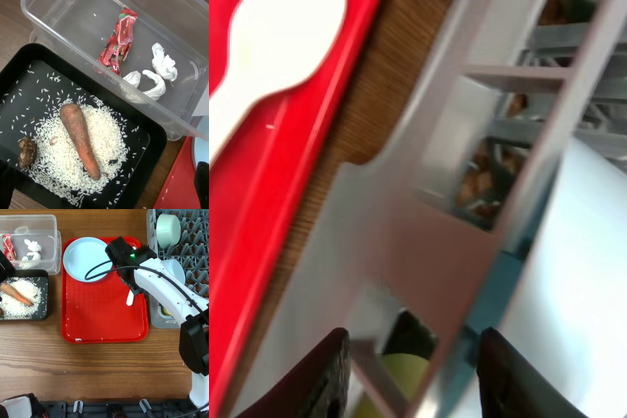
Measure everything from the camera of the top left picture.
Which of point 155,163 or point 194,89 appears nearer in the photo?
point 155,163

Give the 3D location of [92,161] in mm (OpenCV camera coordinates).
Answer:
(-19, 88, 292)

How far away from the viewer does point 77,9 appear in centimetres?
35.5

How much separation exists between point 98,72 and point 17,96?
14.4 centimetres

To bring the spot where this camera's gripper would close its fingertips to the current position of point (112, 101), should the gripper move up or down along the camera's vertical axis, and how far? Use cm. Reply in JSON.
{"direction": "up", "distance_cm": 3.8}

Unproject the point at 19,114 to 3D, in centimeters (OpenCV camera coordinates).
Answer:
(-13.7, 1.5, 30.3)

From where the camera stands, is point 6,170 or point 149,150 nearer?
point 6,170

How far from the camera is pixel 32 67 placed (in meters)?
0.319

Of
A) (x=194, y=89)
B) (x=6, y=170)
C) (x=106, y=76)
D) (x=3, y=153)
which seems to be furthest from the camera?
(x=194, y=89)

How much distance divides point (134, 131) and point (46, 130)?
15.1cm

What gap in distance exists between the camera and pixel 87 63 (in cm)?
25.1

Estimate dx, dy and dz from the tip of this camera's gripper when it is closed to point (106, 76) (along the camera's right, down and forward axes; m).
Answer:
(0.004, -0.072, 0.166)

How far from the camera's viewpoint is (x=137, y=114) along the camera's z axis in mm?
310

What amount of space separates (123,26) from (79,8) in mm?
92

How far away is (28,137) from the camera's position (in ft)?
0.980

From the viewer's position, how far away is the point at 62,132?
12.17 inches

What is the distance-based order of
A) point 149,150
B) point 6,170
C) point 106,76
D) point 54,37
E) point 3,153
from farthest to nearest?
point 149,150
point 3,153
point 106,76
point 54,37
point 6,170

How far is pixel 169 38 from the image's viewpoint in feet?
1.229

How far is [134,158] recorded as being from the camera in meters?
0.325

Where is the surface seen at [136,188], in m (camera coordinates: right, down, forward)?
(0.049, 0.131, 0.292)

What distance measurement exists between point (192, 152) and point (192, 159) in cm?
1.4

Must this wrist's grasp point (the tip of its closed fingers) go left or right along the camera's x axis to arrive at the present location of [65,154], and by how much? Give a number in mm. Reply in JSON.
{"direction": "left", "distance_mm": 62}

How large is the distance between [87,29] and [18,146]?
0.781ft

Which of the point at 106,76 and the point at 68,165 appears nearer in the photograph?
the point at 106,76

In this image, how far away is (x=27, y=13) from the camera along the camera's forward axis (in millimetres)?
227

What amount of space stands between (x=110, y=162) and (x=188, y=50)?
0.877 feet

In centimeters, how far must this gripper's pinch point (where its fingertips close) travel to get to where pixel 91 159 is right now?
20.3
